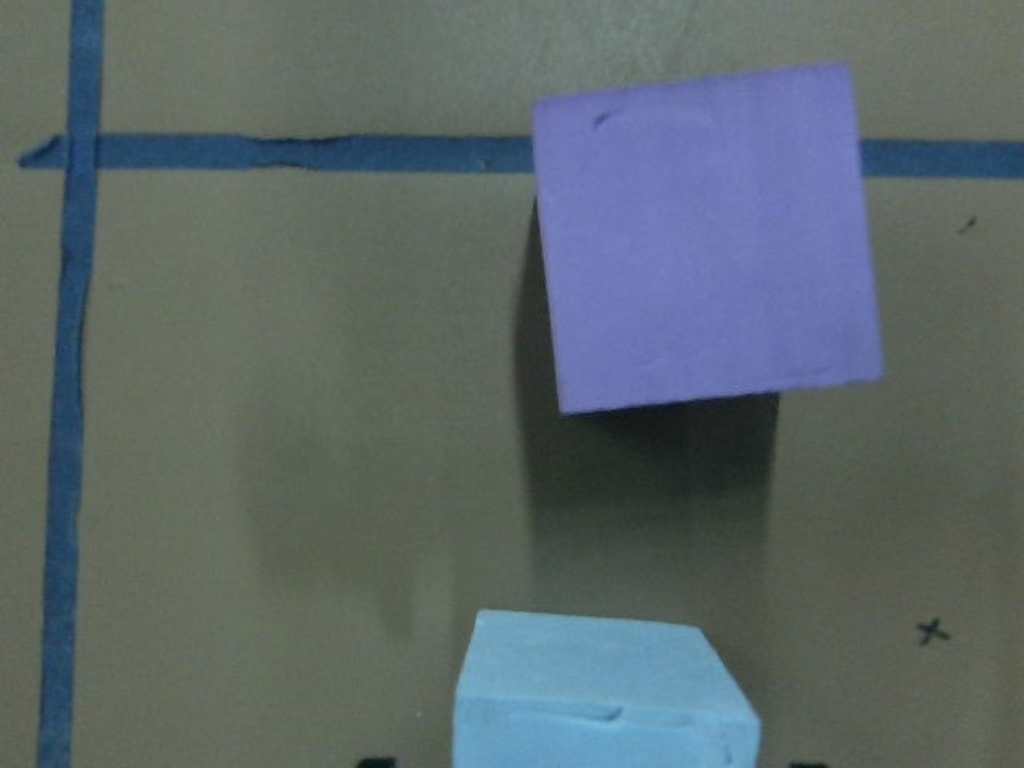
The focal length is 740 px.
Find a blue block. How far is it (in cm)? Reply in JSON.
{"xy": [600, 696], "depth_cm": 13.4}
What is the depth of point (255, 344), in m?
0.192
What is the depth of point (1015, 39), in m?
0.191
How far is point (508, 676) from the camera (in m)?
0.143
